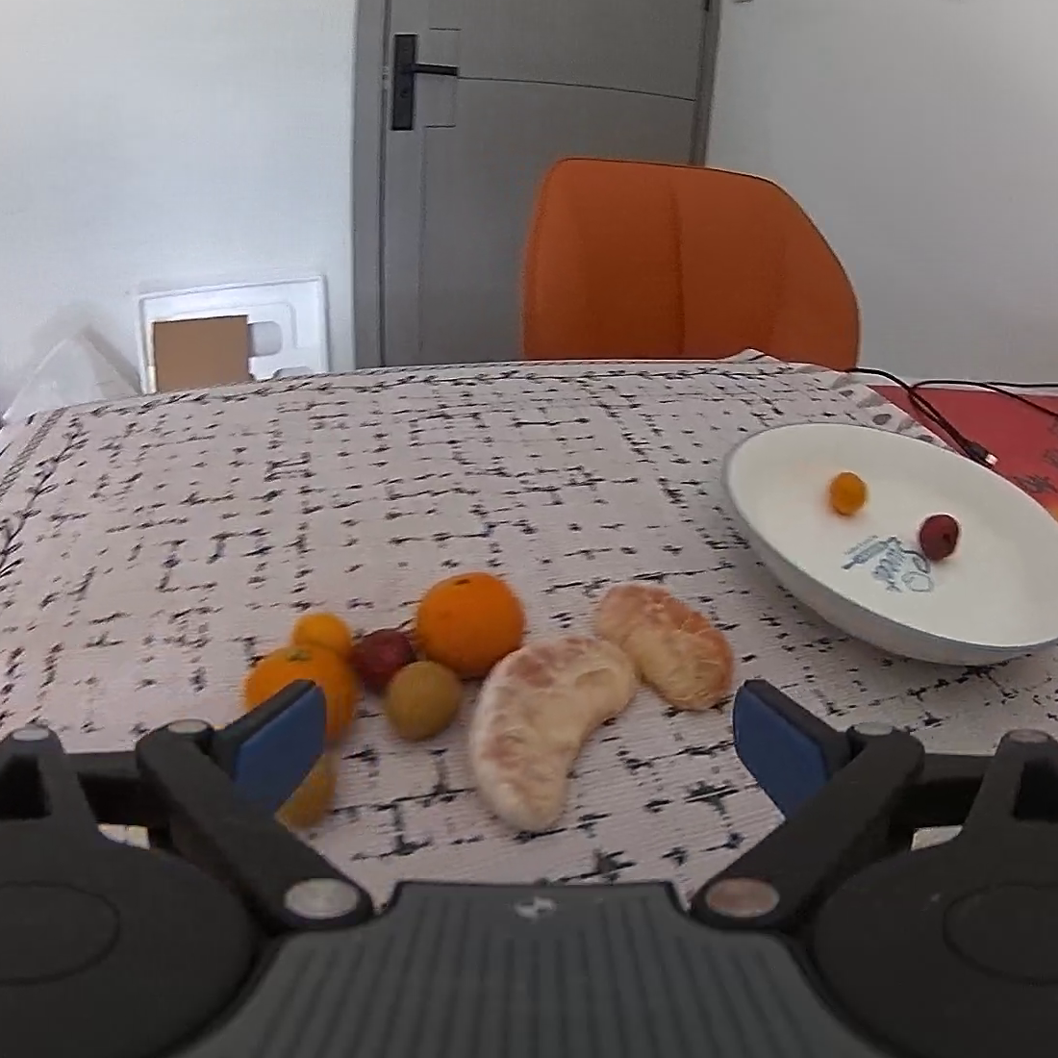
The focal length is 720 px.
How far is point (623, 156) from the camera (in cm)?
162.5
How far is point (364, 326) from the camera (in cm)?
168.8
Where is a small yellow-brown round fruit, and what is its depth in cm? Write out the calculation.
Pixel: (425, 692)
Edge pixels: (393, 728), (450, 671)
Size in pixels = sqrt((450 - 393)^2 + (728 - 671)^2) = 81 px
Physical size ≈ 2.8 cm
Depth = focal length * physical size / size in pixels = 720 * 2.8 / 81 = 24.9 cm
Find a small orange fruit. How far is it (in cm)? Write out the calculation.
Pixel: (468, 622)
Edge pixels: (427, 656), (510, 589)
Size in pixels = sqrt((510 - 427)^2 + (656 - 589)^2) = 107 px
Physical size ≈ 4.0 cm
Depth = focal length * physical size / size in pixels = 720 * 4.0 / 107 = 26.9 cm
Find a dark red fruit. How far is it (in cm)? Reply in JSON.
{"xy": [938, 531], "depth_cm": 34.1}
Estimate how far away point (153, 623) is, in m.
0.274
